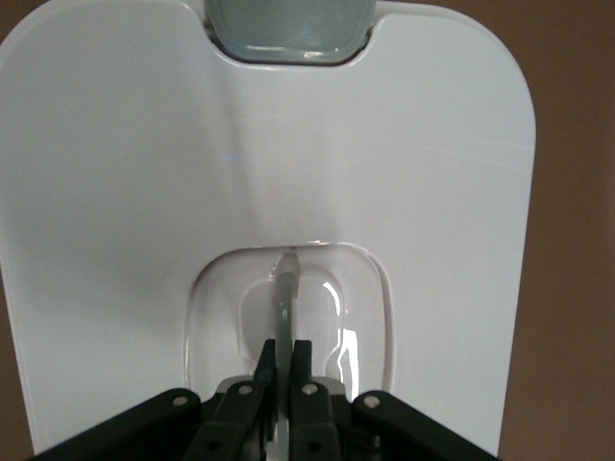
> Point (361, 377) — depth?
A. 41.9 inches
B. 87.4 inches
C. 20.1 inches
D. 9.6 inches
D
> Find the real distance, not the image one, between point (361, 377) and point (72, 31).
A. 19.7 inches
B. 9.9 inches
B
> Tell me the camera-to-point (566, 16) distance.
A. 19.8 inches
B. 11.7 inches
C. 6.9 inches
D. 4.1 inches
B
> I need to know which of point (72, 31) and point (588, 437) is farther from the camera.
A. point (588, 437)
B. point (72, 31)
A
